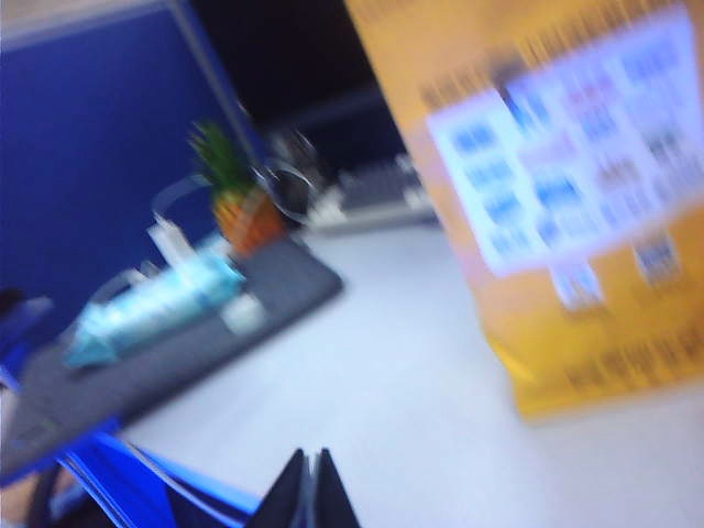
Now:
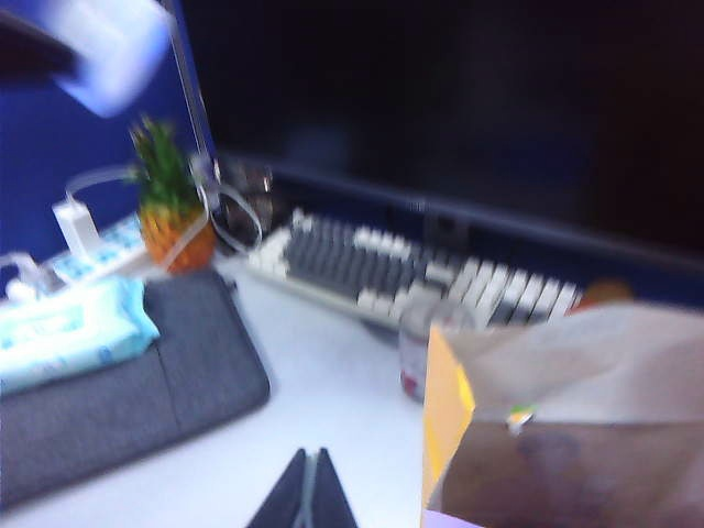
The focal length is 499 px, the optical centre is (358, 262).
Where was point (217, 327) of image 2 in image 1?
[291, 263]
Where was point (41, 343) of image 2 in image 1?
[151, 302]
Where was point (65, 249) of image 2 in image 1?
[166, 266]
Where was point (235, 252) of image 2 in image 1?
[302, 226]
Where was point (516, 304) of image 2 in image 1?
hidden
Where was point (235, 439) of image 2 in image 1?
[321, 323]
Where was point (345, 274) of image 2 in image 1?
[391, 188]
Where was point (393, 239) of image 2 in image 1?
hidden
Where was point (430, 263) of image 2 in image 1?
hidden
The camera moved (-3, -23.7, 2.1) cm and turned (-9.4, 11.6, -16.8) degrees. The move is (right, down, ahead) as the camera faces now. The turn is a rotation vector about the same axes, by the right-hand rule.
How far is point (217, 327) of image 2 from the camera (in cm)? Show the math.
In image 1: (291, 263)
Lens distortion: small
With the camera's turn undone = (291, 263) rotated by (9.4, -11.6, 16.8) degrees = (198, 143)
Parallax in y = 143 - 327 = -184 px
Pixels from centre = 143 - 262 = -119 px
Depth = (focal length * move down - pixels from centre * move ahead) / parallax = (499 * (-23.7) - (-119) * 2.1) / (-184) = (-11826.3 - (-249.9)) / (-184) = -11576.4 / (-184) = 62.9 cm
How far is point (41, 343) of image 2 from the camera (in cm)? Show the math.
In image 1: (151, 302)
Lens distortion: small
With the camera's turn undone = (151, 302) rotated by (9.4, -11.6, 16.8) degrees = (27, 135)
Parallax in y = 135 - 343 = -208 px
Pixels from centre = 135 - 262 = -127 px
Depth = (focal length * move down - pixels from centre * move ahead) / parallax = (499 * (-23.7) - (-127) * 2.1) / (-208) = (-11826.3 - (-266.7)) / (-208) = -11559.6 / (-208) = 55.6 cm
